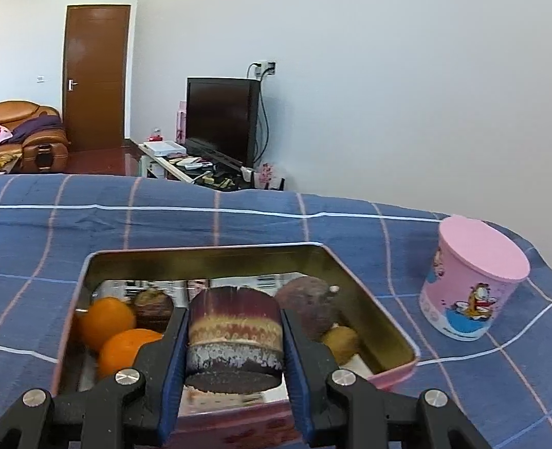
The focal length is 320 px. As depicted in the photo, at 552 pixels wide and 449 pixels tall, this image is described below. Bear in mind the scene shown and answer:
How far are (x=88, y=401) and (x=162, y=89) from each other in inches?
126.19

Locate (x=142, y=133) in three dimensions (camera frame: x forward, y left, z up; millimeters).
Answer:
(3419, 1567, 1106)

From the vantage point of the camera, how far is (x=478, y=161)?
83.3cm

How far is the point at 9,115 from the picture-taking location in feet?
8.162

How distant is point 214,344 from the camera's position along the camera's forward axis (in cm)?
8.9

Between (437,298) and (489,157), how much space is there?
794 mm

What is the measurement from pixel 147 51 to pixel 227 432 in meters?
3.861

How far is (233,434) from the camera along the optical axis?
0.408 ft

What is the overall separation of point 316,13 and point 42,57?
3644 mm

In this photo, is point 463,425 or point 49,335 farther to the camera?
point 49,335

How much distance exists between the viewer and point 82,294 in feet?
0.594

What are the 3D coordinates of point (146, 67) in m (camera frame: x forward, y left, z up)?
(3.104, 1.435, 1.846)

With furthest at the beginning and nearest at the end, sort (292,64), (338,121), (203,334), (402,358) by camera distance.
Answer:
(292,64) > (338,121) > (402,358) > (203,334)

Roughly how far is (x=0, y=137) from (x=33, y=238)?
3.343 metres

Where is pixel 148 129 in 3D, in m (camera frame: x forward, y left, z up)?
(3.253, 1.415, 1.094)

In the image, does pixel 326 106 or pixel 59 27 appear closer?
pixel 326 106

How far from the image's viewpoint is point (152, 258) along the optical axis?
0.778ft

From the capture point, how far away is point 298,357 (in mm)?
87

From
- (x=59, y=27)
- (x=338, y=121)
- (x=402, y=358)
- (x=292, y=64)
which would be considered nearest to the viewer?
(x=402, y=358)

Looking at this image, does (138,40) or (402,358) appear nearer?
(402,358)

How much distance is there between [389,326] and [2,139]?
11.934ft

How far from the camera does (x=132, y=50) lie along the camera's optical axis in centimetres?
349.3

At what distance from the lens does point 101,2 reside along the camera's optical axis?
295.8cm
